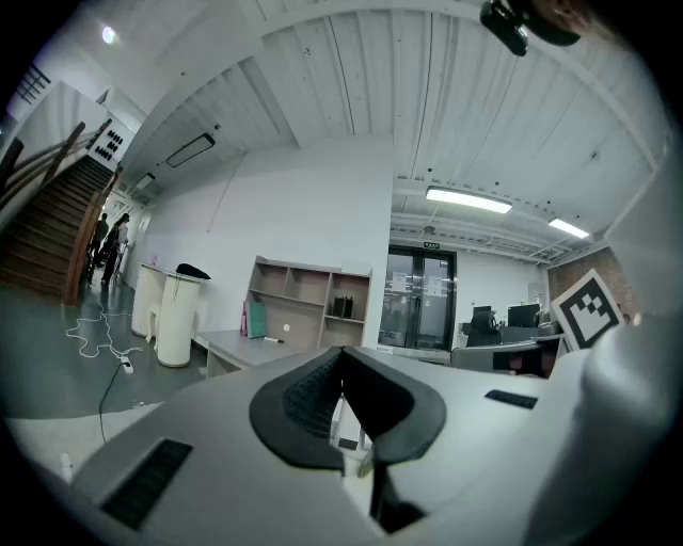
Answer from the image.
Input: Can you tell how far the desk at (229, 342) is from the camera?
Output: 2.6 feet
Input: Taking 21 feet as the threshold, is pixel (396, 338) beyond it from the camera?
Output: nope
Input: Distance from pixel (292, 289) to the desk at (229, 342)?
Output: 1.8 feet
